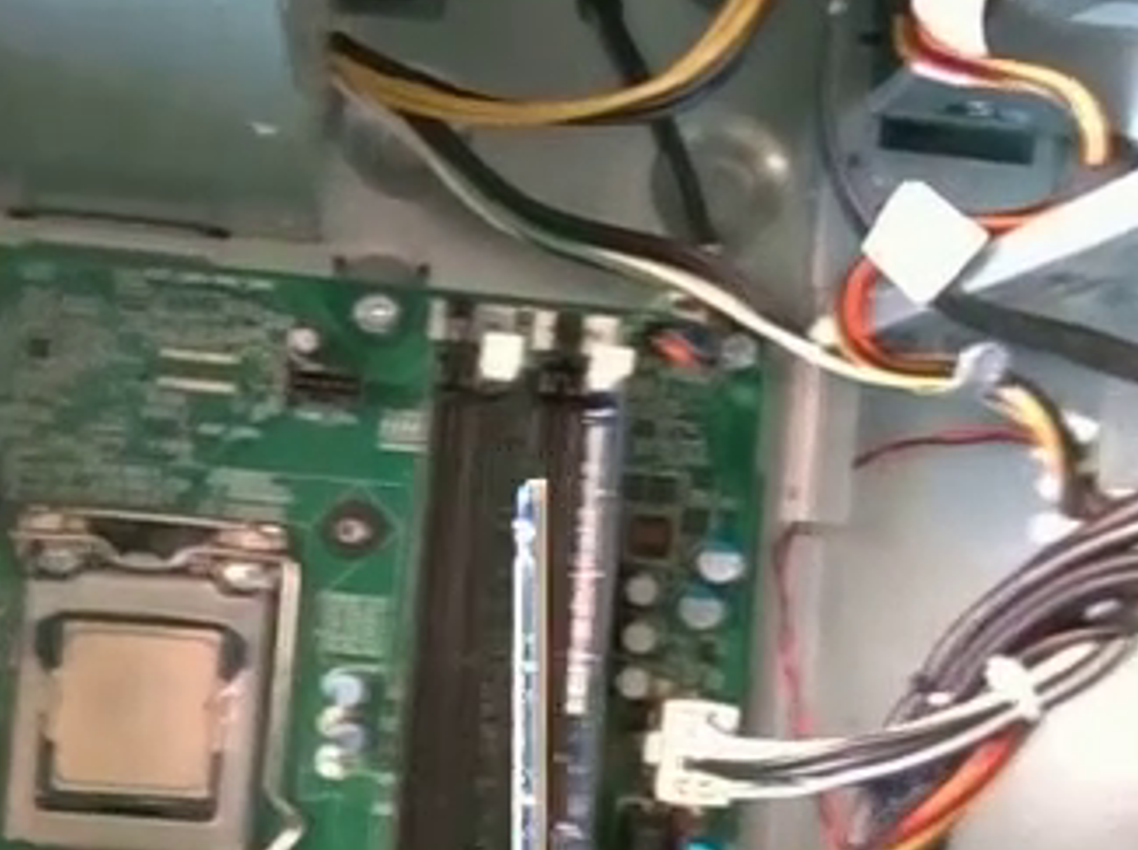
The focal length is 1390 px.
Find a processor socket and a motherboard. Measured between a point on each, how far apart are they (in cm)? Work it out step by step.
Processor socket: at (155, 648), depth ≈ 26.7 cm
Motherboard: at (8, 620), depth ≈ 26.8 cm
Difference in the image plane ≈ 2.9 cm
Depth difference = 26.8 − 26.7 = 0.1 cm
Total distance = √(difference in the image plane² + depth difference²) = √(2.9² + 0.1²) = 2.9 cm
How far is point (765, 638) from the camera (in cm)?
28.9
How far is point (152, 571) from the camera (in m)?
0.269
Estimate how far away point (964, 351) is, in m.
0.257
